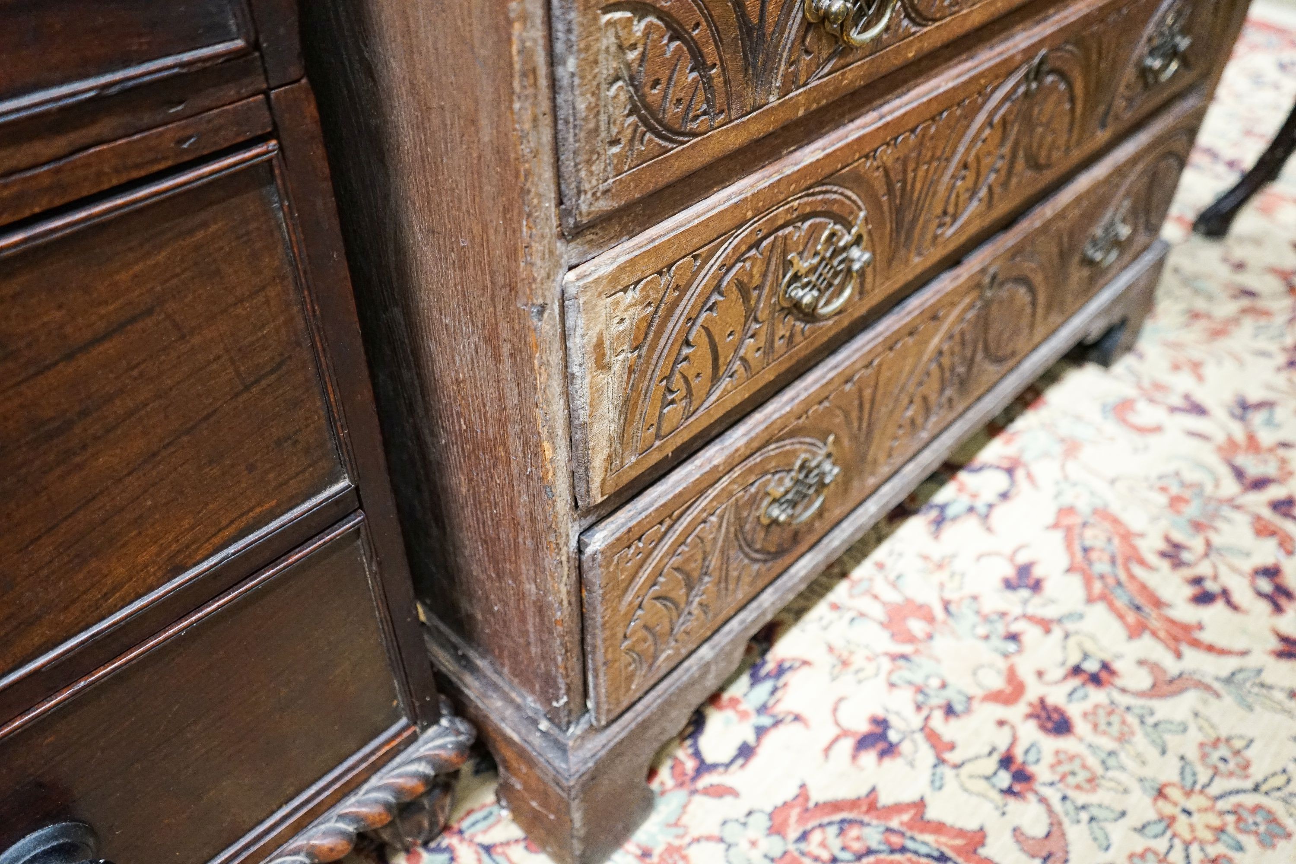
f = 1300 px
Can you tell if the brass drawer handle at (826, 274) is closer to the camera than the point at (481, 34)?
Answer: No.
From this vantage point, how far off is the point at (379, 229)?
Answer: 33.8 inches.
Distance of the point at (266, 220) from the lens?
Answer: 30.4 inches.
distance camera the point at (600, 739)
Answer: 40.4 inches.
